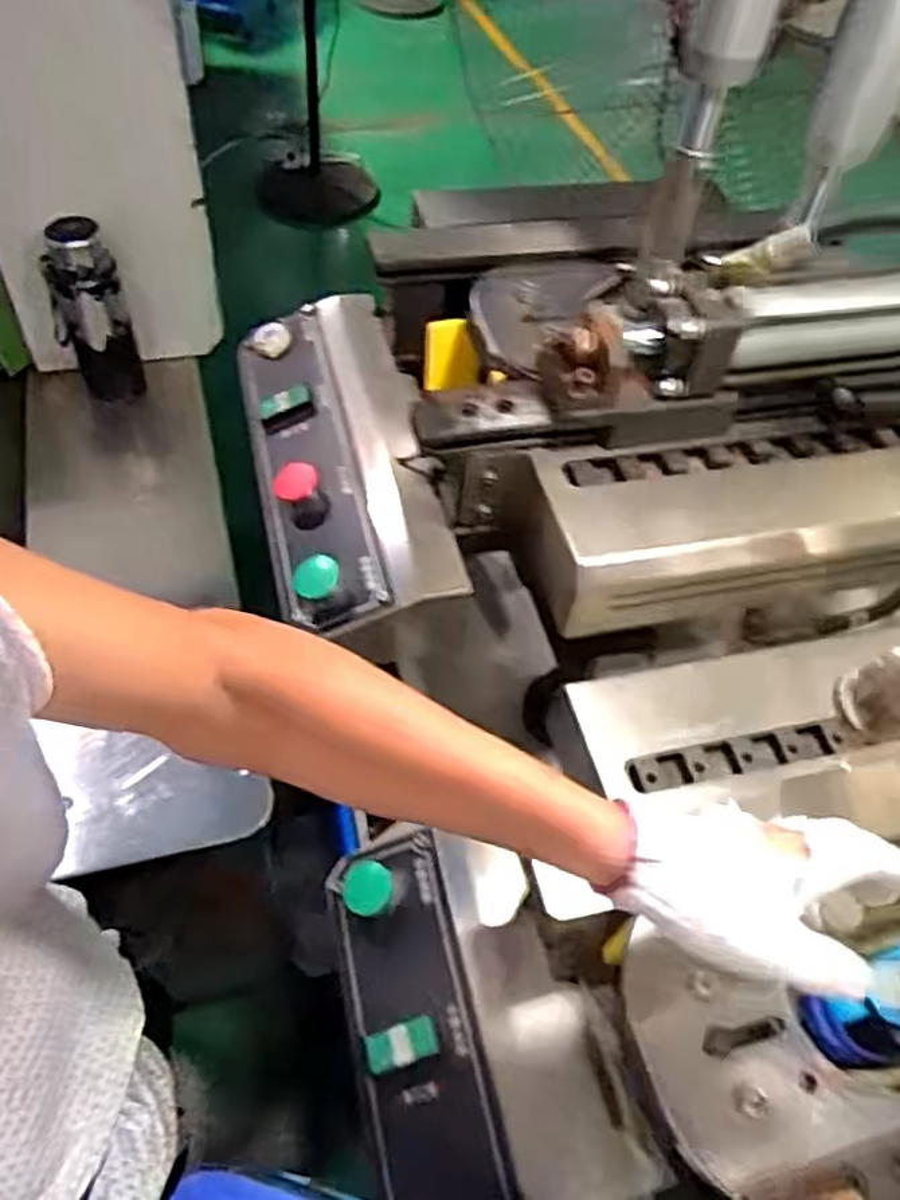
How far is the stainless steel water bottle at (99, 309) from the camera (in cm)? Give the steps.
Opposite edges: (64, 215), (114, 402)
Physical size ≈ 25.8 cm
Apparent size = sqrt((114 - 64)^2 + (402 - 215)^2) = 194 px
Focal length ≈ 860 px
Depth = focal length * physical size / apparent size = 860 * 25.8 / 194 = 114.4 cm
